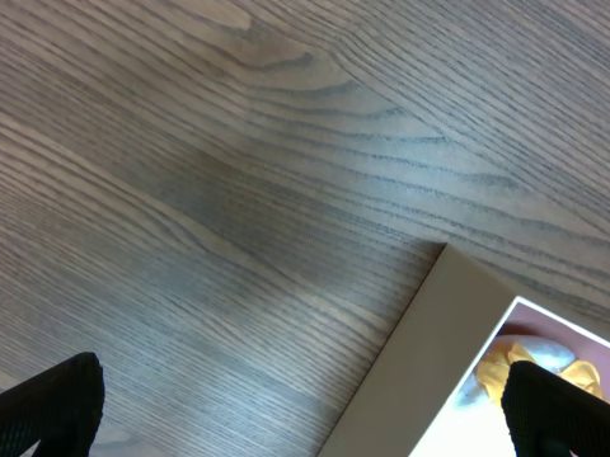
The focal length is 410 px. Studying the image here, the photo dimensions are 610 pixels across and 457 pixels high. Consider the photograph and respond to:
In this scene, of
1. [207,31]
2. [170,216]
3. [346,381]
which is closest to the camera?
[207,31]

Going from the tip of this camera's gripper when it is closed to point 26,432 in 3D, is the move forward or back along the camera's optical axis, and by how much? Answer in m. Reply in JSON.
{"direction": "back", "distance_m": 0.025}

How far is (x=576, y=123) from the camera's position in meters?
0.25

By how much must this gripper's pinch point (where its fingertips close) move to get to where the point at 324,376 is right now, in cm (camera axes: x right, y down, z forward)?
(1.4, 6.6, 18.4)

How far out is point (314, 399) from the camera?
283 mm

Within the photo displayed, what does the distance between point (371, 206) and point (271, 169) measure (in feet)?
0.22

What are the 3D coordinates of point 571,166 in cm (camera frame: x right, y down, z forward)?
(16.4, -3.8, 25.1)

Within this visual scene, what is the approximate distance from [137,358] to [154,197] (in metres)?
0.11

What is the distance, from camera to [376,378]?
262mm

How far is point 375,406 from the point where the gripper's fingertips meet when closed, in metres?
0.17

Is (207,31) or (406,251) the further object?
(406,251)

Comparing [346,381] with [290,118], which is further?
[346,381]

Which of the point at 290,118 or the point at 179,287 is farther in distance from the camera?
the point at 179,287

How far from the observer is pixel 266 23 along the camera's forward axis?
236mm

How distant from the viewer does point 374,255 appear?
262 mm

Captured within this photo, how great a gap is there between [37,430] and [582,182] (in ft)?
0.96

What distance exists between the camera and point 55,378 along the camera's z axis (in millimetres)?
78

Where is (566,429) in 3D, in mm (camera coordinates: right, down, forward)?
(47, 36, 73)

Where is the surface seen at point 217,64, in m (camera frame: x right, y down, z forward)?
(-0.051, -0.096, 0.240)

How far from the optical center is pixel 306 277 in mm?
265

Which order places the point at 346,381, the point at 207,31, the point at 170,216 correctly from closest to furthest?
the point at 207,31, the point at 170,216, the point at 346,381

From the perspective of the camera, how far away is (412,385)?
8.48 inches

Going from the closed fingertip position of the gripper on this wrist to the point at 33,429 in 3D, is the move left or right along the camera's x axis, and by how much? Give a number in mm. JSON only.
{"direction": "left", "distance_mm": 47}

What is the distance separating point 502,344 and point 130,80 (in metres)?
0.28

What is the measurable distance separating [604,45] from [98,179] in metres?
0.31

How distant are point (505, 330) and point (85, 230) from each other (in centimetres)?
27.6

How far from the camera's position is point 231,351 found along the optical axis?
0.904ft
